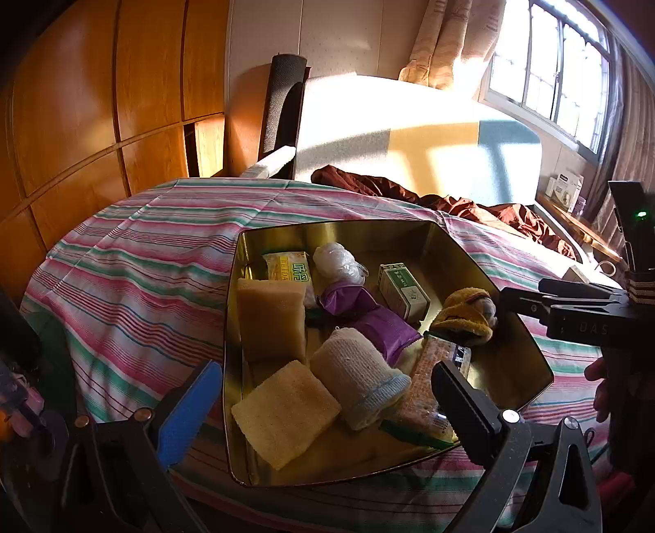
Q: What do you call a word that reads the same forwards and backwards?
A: A word like that is called a palindrome.
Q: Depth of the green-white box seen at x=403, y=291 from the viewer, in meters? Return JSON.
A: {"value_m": 0.259}
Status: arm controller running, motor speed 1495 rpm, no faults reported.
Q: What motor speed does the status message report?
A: The reported motor speed is 1495 rpm.
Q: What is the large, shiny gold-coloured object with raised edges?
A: It is a metal tray.
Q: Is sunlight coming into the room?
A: Yes, it is
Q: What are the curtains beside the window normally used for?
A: Blocking light and giving privacy
